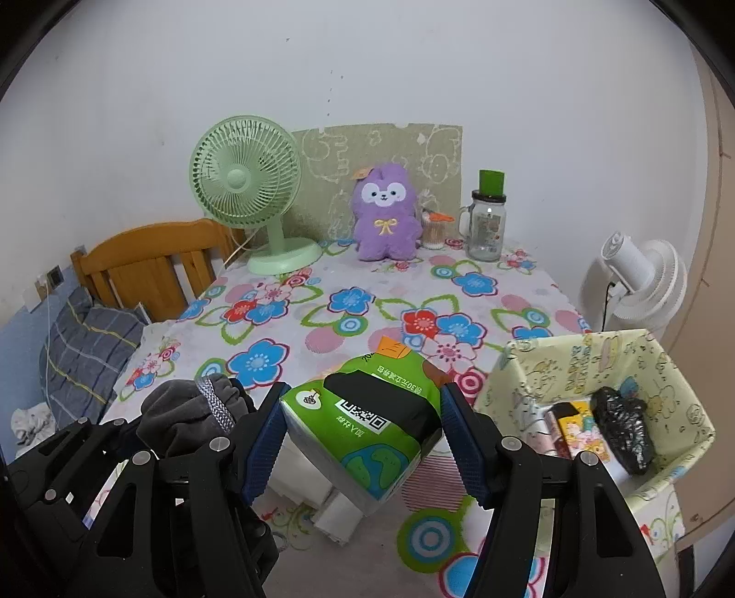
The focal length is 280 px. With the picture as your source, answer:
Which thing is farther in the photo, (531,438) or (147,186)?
(147,186)

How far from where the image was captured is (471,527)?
0.17 meters

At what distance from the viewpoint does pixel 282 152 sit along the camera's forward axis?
0.40 metres

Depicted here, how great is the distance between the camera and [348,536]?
16.4 cm

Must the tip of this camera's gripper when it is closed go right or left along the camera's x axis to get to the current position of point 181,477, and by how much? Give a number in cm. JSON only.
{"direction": "left", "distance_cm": 5.6}

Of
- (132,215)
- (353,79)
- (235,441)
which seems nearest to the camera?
(235,441)

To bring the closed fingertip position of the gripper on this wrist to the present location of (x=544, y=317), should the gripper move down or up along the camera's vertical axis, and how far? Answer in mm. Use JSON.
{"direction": "up", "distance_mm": 34}

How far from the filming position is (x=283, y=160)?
0.41 m

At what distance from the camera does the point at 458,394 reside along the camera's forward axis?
0.10 metres

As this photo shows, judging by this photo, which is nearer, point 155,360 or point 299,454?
point 299,454

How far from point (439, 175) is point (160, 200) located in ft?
2.59

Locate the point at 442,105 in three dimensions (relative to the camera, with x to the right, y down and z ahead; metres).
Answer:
(0.171, -0.466, 0.485)

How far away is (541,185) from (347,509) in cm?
75.7

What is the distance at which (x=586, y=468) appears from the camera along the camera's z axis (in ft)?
0.18

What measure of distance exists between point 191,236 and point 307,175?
371mm

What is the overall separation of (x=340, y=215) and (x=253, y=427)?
64.0cm

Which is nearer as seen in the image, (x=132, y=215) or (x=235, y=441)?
(x=235, y=441)

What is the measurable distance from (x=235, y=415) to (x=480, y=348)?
0.30 metres

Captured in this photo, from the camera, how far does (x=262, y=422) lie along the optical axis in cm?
8.9

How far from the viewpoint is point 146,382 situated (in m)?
0.31

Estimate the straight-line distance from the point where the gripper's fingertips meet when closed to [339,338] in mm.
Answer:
245

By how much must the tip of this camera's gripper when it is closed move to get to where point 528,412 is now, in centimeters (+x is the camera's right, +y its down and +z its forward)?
(10.1, 2.4, 1.9)

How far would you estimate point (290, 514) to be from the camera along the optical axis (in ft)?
0.61

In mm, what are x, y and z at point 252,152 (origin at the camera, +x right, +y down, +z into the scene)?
(-184, -266, 382)

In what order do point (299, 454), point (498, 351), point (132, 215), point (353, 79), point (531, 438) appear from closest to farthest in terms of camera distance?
point (531, 438) < point (299, 454) < point (498, 351) < point (353, 79) < point (132, 215)

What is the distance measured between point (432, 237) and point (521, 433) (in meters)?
0.51

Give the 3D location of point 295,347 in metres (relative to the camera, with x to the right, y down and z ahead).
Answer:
(-0.092, 0.042, 0.361)
